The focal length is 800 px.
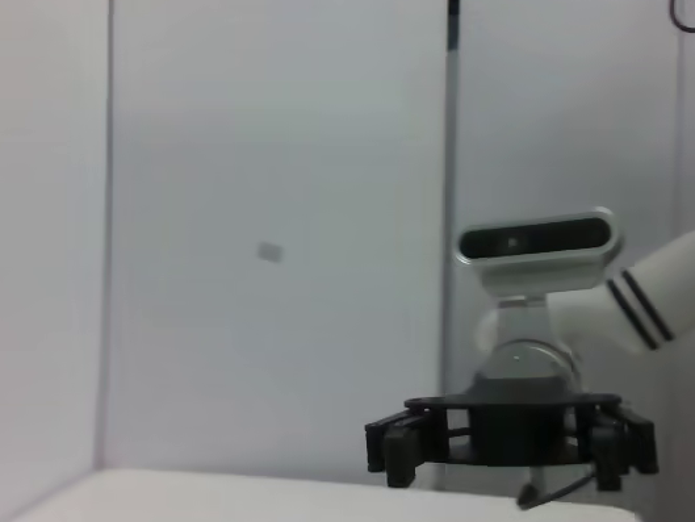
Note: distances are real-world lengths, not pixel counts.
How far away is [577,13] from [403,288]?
22.68 inches

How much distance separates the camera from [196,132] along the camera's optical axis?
0.850 meters

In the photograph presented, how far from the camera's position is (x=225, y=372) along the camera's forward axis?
0.898 metres

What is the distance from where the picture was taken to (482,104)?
1.216m

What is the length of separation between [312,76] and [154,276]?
27.8 cm

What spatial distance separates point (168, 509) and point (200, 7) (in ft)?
1.695

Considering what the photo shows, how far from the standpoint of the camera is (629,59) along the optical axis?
121.9 cm

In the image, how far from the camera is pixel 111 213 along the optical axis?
0.864m

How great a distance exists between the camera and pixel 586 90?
4.006 ft

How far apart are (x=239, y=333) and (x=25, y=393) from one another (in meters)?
0.238

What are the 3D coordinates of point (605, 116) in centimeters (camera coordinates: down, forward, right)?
(-21.8, 122.9, 38.6)

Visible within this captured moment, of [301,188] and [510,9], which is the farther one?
[510,9]

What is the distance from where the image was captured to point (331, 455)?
0.915 metres

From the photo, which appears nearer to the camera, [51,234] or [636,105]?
[51,234]

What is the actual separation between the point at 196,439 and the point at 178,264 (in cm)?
20.3

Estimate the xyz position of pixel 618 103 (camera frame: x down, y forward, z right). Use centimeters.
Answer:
(-23.7, 122.9, 40.5)

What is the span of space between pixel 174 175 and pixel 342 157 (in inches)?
7.21

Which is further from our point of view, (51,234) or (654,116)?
(654,116)

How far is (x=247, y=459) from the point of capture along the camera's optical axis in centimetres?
91.4

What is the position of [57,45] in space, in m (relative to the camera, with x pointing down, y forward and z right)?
(-0.200, 0.732, -0.269)

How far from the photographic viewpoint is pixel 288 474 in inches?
36.13
